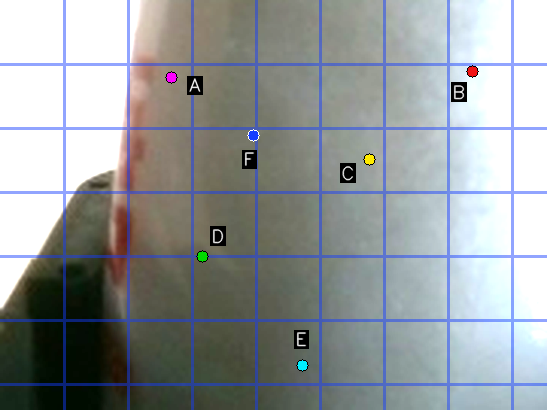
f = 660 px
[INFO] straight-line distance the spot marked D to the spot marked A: 18 mm.
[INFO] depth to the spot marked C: 60 mm.
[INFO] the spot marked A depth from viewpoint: 64 mm.
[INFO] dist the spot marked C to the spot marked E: 20 mm.
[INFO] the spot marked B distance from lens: 59 mm.
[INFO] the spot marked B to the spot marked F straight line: 20 mm.
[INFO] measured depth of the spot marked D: 65 mm.
